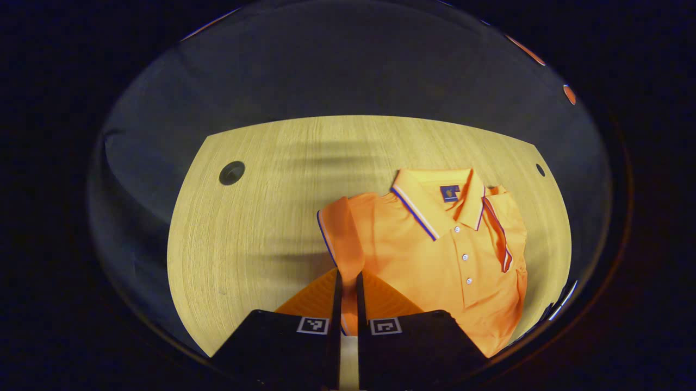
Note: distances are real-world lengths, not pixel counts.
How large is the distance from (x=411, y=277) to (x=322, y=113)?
383 mm

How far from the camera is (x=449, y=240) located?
21.4 centimetres

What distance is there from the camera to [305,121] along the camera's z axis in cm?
33.8

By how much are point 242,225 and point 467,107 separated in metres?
0.526

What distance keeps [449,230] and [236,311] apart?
34.4 cm

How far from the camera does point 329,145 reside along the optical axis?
11.91 inches

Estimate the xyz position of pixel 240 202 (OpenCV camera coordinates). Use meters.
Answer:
(-0.174, 0.007, 0.245)

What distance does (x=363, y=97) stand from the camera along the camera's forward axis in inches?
11.56

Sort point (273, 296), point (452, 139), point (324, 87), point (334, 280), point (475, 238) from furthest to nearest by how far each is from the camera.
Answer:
point (452, 139) > point (324, 87) > point (475, 238) > point (273, 296) > point (334, 280)

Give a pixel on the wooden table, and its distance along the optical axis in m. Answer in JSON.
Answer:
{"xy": [261, 218], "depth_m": 0.234}

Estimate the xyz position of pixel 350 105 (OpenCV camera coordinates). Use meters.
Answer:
(0.006, -0.223, 0.315)

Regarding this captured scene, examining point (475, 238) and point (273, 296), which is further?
point (475, 238)

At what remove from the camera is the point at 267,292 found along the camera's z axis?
181 mm

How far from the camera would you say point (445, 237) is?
0.217 meters

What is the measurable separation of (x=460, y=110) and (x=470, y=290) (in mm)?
416

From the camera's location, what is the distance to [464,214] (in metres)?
0.227

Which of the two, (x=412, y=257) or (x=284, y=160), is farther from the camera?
(x=284, y=160)

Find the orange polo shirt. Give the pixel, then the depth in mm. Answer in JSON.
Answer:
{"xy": [435, 254], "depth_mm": 206}

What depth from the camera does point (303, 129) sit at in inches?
12.82
